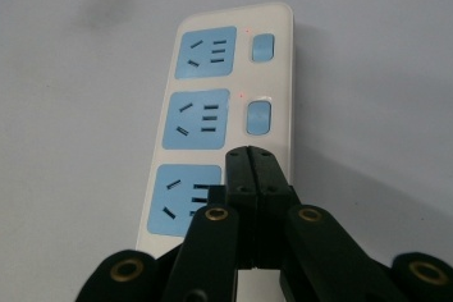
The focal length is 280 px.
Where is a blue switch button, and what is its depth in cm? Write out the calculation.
Pixel: (259, 110)
Endpoints: (259, 101), (259, 135)
Apparent size = 135 - 101 = 34 px
True size ≈ 1.7 cm
Distance = focal length · true size / apparent size = 280 · 1.7 / 34 = 14.0 cm
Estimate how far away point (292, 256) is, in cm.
6.8
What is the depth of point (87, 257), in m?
0.168
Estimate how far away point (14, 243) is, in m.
0.187
